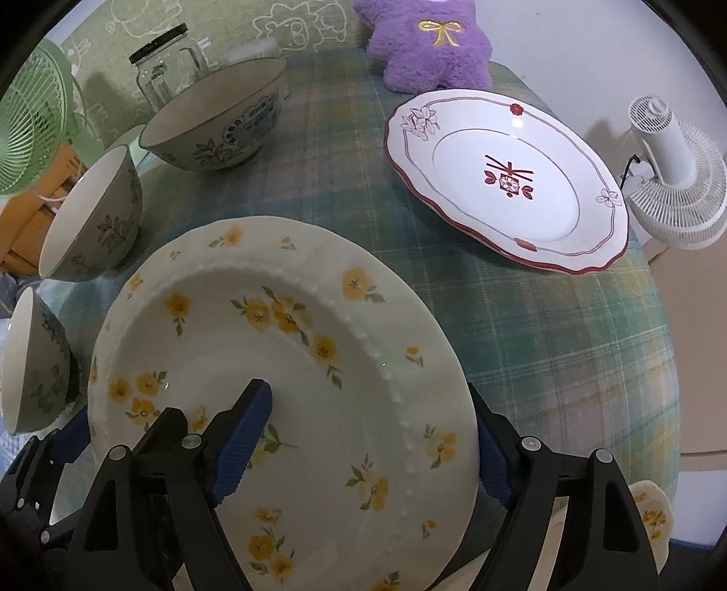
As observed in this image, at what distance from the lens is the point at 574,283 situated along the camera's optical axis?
0.447 feet

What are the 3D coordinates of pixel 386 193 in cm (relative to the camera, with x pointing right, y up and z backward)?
(1.6, 7.5, -16.7)

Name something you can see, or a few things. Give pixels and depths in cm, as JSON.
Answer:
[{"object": "red-rimmed plate", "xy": [508, 181], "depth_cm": 15.9}]

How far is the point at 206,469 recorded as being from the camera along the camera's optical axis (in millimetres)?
61

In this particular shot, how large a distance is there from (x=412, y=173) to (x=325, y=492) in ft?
0.52

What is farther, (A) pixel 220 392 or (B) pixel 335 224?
(B) pixel 335 224

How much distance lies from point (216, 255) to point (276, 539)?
0.14 metres

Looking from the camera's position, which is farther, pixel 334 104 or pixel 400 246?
pixel 334 104

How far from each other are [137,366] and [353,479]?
12.5 cm

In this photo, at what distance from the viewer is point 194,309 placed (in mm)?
119

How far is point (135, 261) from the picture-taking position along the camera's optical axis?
17.4 cm

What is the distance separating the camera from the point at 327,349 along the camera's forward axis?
0.357 feet

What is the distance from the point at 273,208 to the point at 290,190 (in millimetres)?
18

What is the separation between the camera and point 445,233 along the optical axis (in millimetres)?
154

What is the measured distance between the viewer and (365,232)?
0.16 m

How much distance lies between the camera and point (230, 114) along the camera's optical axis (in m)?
0.12

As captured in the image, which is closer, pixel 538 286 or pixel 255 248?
pixel 255 248

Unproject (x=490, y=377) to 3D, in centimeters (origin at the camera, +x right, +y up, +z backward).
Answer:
(6.3, -3.2, -12.5)
